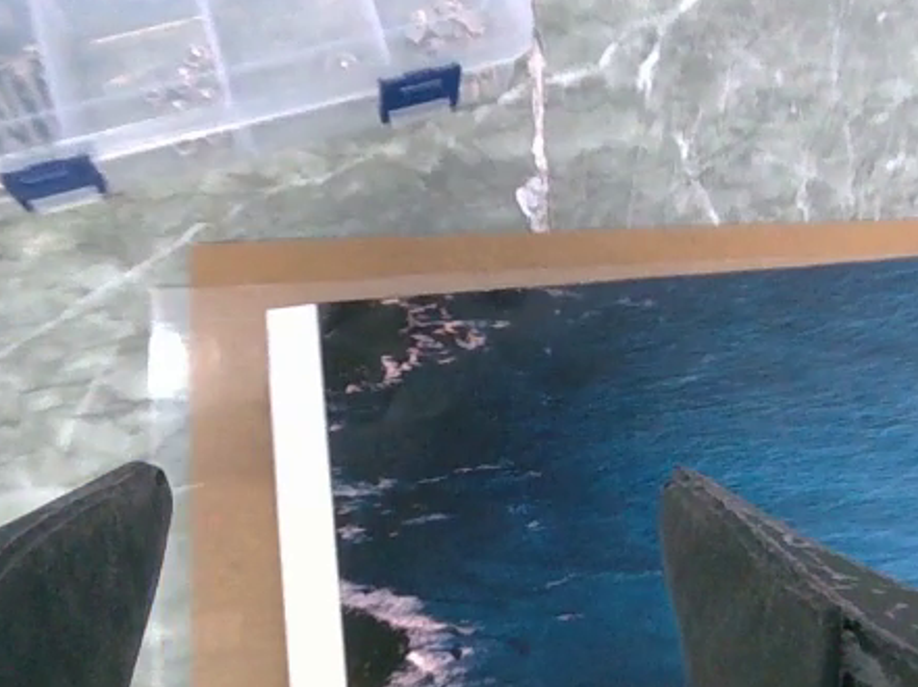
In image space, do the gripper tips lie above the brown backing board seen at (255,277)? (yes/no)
no
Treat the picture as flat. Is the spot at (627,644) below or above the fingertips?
below
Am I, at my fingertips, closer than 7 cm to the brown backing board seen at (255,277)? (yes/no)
no
